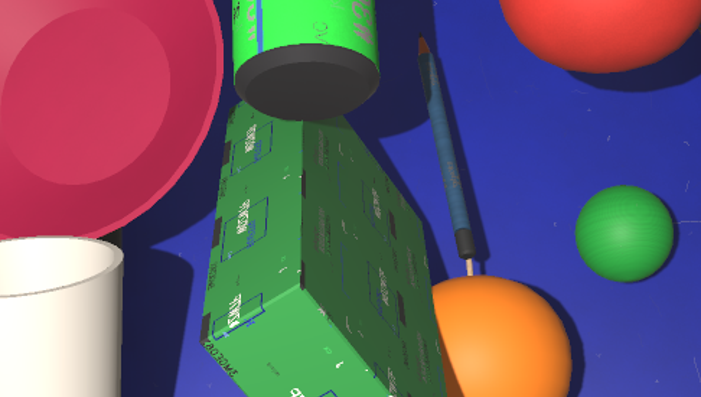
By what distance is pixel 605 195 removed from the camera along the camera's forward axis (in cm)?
58.4

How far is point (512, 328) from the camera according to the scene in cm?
52.8

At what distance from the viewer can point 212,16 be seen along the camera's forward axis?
21.46 inches

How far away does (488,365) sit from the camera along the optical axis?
523 millimetres

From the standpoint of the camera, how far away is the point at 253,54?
0.477 metres

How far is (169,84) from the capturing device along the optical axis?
1.853ft

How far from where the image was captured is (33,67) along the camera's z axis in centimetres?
58.6

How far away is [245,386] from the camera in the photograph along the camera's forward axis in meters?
0.425

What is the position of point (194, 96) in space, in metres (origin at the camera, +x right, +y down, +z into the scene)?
(-0.063, -0.041, 0.549)

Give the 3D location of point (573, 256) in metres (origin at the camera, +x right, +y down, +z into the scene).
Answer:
(0.101, 0.026, 0.614)

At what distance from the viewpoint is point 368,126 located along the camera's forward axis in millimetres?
647
